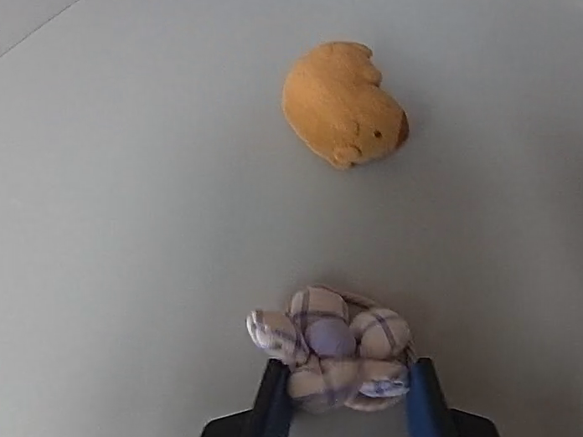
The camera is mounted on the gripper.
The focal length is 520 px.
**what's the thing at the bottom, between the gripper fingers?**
a plaid fabric flower

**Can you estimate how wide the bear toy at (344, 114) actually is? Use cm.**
3 cm.

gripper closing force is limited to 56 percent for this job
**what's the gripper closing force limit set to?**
the closing force limit is 56 percent.

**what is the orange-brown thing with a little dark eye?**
a small animal toy

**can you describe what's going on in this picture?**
a gripper's two fingers are around a plaid fabric flower with a purple center. an orange-brown animal toy lies farther up on a plain grey surface.

